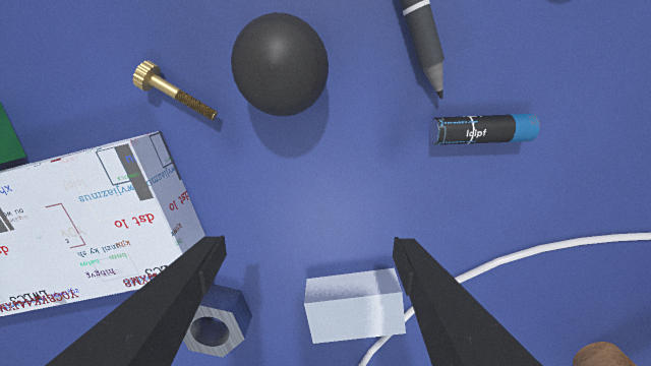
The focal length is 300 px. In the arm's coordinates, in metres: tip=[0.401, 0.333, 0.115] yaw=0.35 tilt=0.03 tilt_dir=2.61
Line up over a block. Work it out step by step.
Block: pixel (354, 306)
Where the gripper would land: (315, 197)
Gap right in the picture ≈ 0.024 m
Gap up in the picture ≈ -0.060 m
Picture right, in the arm's axes = (cos(yaw), sin(yaw)) = (cos(0.35), sin(0.35)) = (0.939, 0.343)
Picture up, in the arm's axes = (-sin(yaw), cos(yaw)) = (-0.343, 0.939)
Move = gap right * picture right + gap up * picture up = 0.024 * (0.939, 0.343) + (-0.060) * (-0.343, 0.939) = (0.043, -0.048) m
Target = tip + move = (0.401, 0.333) + (0.043, -0.048) = (0.444, 0.285) m
Length of the move = sqrt(0.043^2 + (-0.048)^2) = 0.064 m
Lined up before moving (within 0.02 m)? 0.064 >= 0.02, so no
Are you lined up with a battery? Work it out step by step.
Battery: pixel (484, 129)
Where the gripper would land: (315, 197)
Gap right in the picture ≈ 0.085 m
Gap up in the picture ≈ 0.044 m
Picture right, in the arm's axes = (cos(yaw), sin(yaw)) = (cos(0.35), sin(0.35)) = (0.939, 0.343)
Picture up, in the arm's axes = (-sin(yaw), cos(yaw)) = (-0.343, 0.939)
Move = gap right * picture right + gap up * picture up = 0.085 * (0.939, 0.343) + 0.044 * (-0.343, 0.939) = (0.065, 0.070) m
Target = tip + move = (0.401, 0.333) + (0.065, 0.070) = (0.466, 0.403) m
Length of the move = sqrt(0.065^2 + 0.070^2) = 0.096 m
Lined up (within 0.02 m)? 0.096 >= 0.02, so no
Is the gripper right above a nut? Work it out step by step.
Nut: pixel (214, 330)
Where the gripper would land: (315, 197)
Gap right in the picture ≈ -0.069 m
Gap up in the picture ≈ -0.096 m
Picture right, in the arm's axes = (cos(yaw), sin(yaw)) = (cos(0.35), sin(0.35)) = (0.939, 0.343)
Picture up, in the arm's axes = (-sin(yaw), cos(yaw)) = (-0.343, 0.939)
Move = gap right * picture right + gap up * picture up = -0.069 * (0.939, 0.343) + (-0.096) * (-0.343, 0.939) = (-0.032, -0.114) m
Target = tip + move = (0.401, 0.333) + (-0.032, -0.114) = (0.369, 0.219) m
Length of the move = sqrt((-0.032)^2 + (-0.114)^2) = 0.118 m
Lined up (within 0.02 m)? 0.118 >= 0.02, so no
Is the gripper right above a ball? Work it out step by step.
Ball: pixel (280, 64)
Where the gripper would land: (315, 197)
Gap right in the picture ≈ -0.012 m
Gap up in the picture ≈ 0.072 m
Picture right, in the arm's axes = (cos(yaw), sin(yaw)) = (cos(0.35), sin(0.35)) = (0.939, 0.343)
Picture up, in the arm's axes = (-sin(yaw), cos(yaw)) = (-0.343, 0.939)
Move = gap right * picture right + gap up * picture up = -0.012 * (0.939, 0.343) + 0.072 * (-0.343, 0.939) = (-0.036, 0.063) m
Target = tip + move = (0.401, 0.333) + (-0.036, 0.063) = (0.365, 0.396) m
Length of the move = sqrt((-0.036)^2 + 0.063^2) = 0.073 m
Lined up (within 0.02 m)? 0.073 >= 0.02, so no
